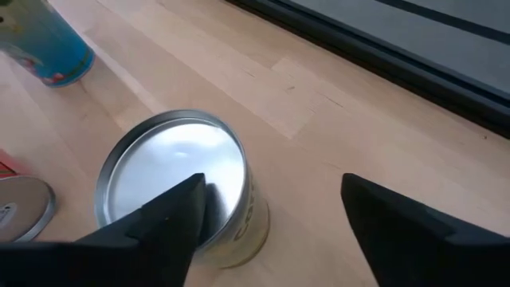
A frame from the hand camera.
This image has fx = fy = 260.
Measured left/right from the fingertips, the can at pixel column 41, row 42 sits 221 millimetres left.
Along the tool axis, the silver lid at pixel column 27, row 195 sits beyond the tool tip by 72 millimetres.
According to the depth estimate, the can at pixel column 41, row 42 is 250 millimetres from the camera.
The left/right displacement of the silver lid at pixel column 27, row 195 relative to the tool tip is 185 millimetres left.
